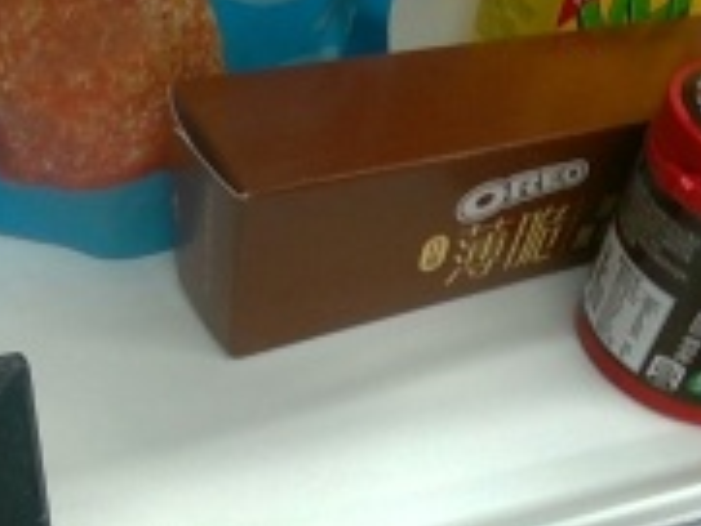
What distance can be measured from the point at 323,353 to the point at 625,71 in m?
0.118

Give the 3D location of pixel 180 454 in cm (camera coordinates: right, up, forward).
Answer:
(-3.9, -4.4, 19.2)

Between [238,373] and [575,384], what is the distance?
0.090 m

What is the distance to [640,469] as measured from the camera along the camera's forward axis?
0.204m

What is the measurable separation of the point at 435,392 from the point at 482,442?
0.72 inches

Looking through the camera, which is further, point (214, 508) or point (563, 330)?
point (563, 330)

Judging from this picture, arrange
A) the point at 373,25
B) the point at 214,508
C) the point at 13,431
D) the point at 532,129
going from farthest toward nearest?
the point at 373,25
the point at 532,129
the point at 214,508
the point at 13,431

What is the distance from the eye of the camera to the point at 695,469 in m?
0.206

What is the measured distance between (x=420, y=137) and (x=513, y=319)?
65mm

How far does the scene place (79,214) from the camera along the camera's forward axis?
22.6 centimetres

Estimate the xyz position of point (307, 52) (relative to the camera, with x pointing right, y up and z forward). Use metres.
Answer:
(-0.011, 0.055, 0.225)

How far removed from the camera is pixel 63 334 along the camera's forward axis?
0.214 m

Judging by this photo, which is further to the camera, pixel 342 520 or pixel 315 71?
pixel 315 71

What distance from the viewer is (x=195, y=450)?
0.193m

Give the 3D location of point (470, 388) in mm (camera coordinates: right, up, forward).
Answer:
(31, -33, 217)

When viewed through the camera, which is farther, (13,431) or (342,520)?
(342,520)

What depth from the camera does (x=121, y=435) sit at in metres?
0.193

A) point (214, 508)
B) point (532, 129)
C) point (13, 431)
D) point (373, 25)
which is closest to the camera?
point (13, 431)

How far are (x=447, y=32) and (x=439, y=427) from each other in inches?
6.46

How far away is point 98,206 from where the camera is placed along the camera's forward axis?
0.225 m

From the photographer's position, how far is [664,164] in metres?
0.195

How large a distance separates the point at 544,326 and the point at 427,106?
0.235 feet

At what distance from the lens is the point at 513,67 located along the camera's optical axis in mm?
236
